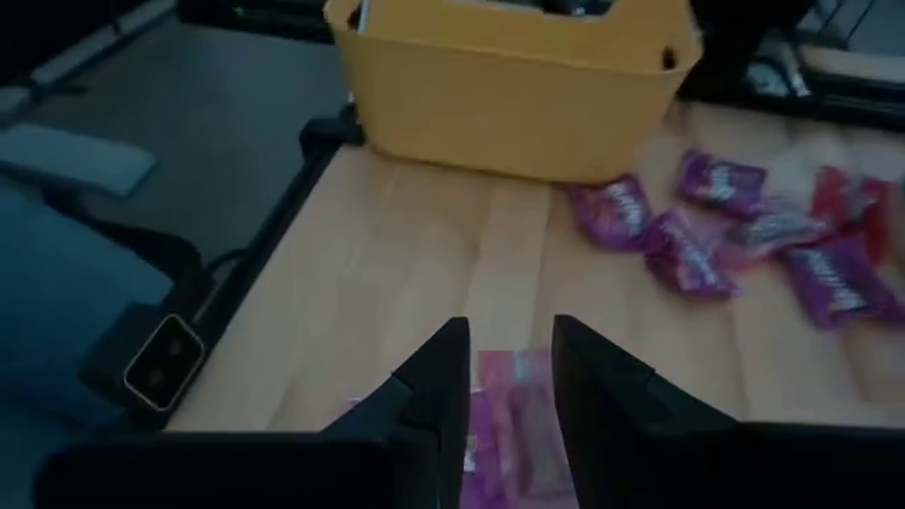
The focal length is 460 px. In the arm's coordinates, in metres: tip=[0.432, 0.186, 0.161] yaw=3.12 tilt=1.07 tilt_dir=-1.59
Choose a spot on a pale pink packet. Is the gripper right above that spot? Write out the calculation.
Pale pink packet: at (514, 372)
Where the gripper would land: (473, 504)
Offset right in the image: about 0.026 m
Offset up in the image: about 0.074 m
Image right, in the arm's axes = (cos(yaw), sin(yaw)) = (cos(3.12), sin(3.12)) = (-1.000, 0.022)
Image up, in the arm's axes = (-sin(yaw), cos(yaw)) = (-0.022, -1.000)
Move = offset right * image right + offset up * image up = 0.026 * (-1.000, 0.022) + 0.074 * (-0.022, -1.000) = (-0.028, -0.073) m
Target = tip + move = (0.432, 0.186) + (-0.028, -0.073) = (0.404, 0.113) m
Distance to move = sqrt((-0.028)^2 + (-0.073)^2) = 0.078 m
Lined up (within 0.02 m)? 0.078 >= 0.02, so no
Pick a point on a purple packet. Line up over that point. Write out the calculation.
Purple packet: at (611, 205)
Where the gripper would land: (473, 504)
Offset right in the image: about 0.113 m
Offset up in the image: about 0.212 m
Image right, in the arm's axes = (cos(yaw), sin(yaw)) = (cos(3.12), sin(3.12)) = (-1.000, 0.022)
Image up, in the arm's axes = (-sin(yaw), cos(yaw)) = (-0.022, -1.000)
Move = offset right * image right + offset up * image up = 0.113 * (-1.000, 0.022) + 0.212 * (-0.022, -1.000) = (-0.118, -0.210) m
Target = tip + move = (0.432, 0.186) + (-0.118, -0.210) = (0.314, -0.024) m
Distance to move = sqrt((-0.118)^2 + (-0.210)^2) = 0.241 m
Lined up before moving (within 0.02 m)? 0.241 >= 0.02, so no
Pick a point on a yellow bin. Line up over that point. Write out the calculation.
Yellow bin: at (504, 89)
Where the gripper would land: (473, 504)
Offset right in the image: about 0.023 m
Offset up in the image: about 0.246 m
Image right, in the arm's axes = (cos(yaw), sin(yaw)) = (cos(3.12), sin(3.12)) = (-1.000, 0.022)
Image up, in the arm's axes = (-sin(yaw), cos(yaw)) = (-0.022, -1.000)
Move = offset right * image right + offset up * image up = 0.023 * (-1.000, 0.022) + 0.246 * (-0.022, -1.000) = (-0.028, -0.245) m
Target = tip + move = (0.432, 0.186) + (-0.028, -0.245) = (0.404, -0.059) m
Distance to move = sqrt((-0.028)^2 + (-0.245)^2) = 0.247 m
Lined up before moving (within 0.02 m)? 0.247 >= 0.02, so no
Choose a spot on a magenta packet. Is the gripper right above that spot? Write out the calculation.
Magenta packet: at (843, 294)
Where the gripper would land: (473, 504)
Offset right in the image: about 0.264 m
Offset up in the image: about 0.134 m
Image right, in the arm's axes = (cos(yaw), sin(yaw)) = (cos(3.12), sin(3.12)) = (-1.000, 0.022)
Image up, in the arm's axes = (-sin(yaw), cos(yaw)) = (-0.022, -1.000)
Move = offset right * image right + offset up * image up = 0.264 * (-1.000, 0.022) + 0.134 * (-0.022, -1.000) = (-0.267, -0.128) m
Target = tip + move = (0.432, 0.186) + (-0.267, -0.128) = (0.165, 0.058) m
Distance to move = sqrt((-0.267)^2 + (-0.128)^2) = 0.296 m
Lined up (within 0.02 m)? 0.296 >= 0.02, so no
